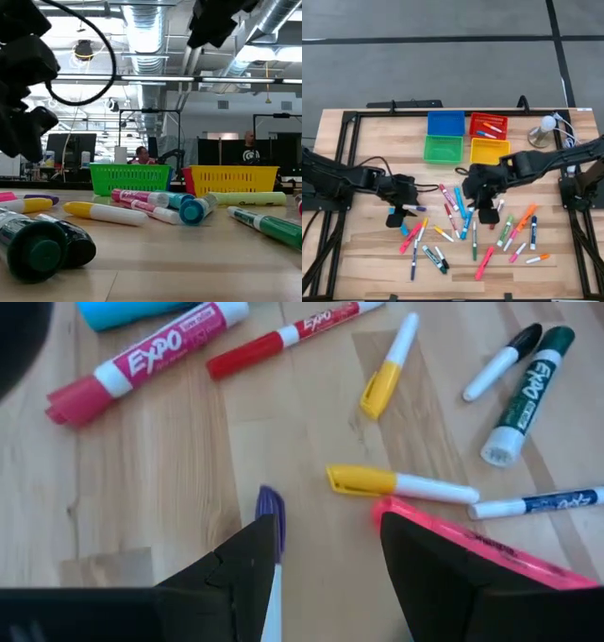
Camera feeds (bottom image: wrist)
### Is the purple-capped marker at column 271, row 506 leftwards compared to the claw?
Yes

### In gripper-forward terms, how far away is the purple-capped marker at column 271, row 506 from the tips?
0.038 m

